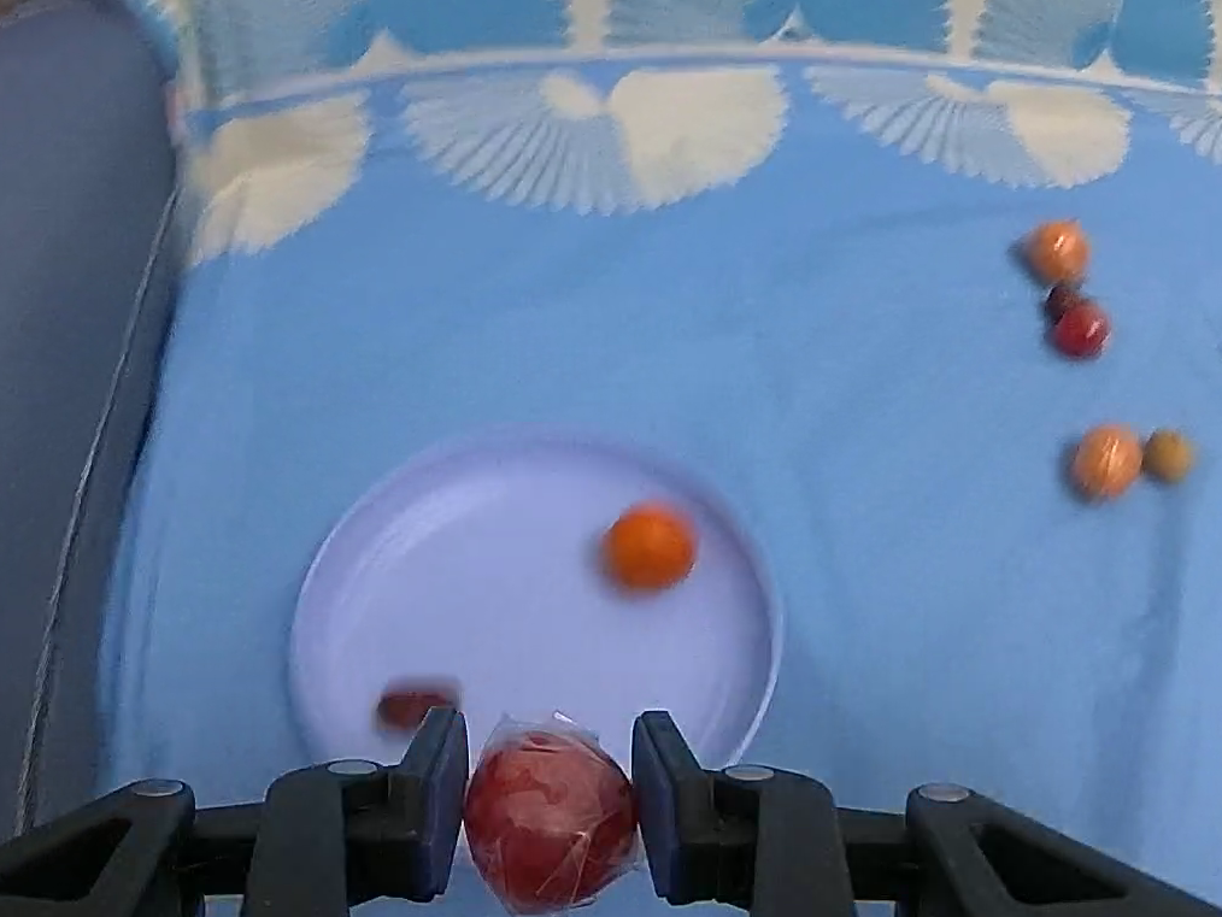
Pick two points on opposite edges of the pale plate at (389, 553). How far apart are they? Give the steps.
Physical size ~ 19.9 cm
Edges: (298, 597), (772, 600)
Apparent size = sqrt((772 - 298)**2 + (600 - 597)**2) = 474 px
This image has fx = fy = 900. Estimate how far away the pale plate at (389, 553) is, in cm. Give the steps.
Depth = focal length * physical size / apparent size = 900 * 19.9 / 474 = 37.8 cm
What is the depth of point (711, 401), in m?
0.450
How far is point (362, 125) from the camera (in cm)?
59.0
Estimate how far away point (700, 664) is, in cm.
36.3
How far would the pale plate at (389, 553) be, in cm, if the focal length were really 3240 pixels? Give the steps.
Depth = focal length * physical size / apparent size = 3240 * 19.9 / 474 = 136.0 cm
